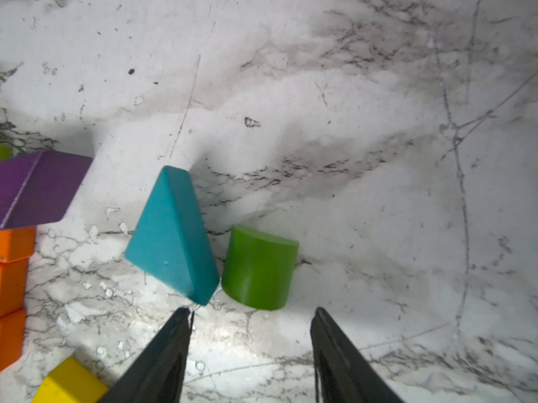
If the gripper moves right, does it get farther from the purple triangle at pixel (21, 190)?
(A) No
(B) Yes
(B)
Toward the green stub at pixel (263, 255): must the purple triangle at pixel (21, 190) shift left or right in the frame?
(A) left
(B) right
(B)
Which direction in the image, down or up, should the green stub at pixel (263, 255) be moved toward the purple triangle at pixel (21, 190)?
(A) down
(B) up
(B)
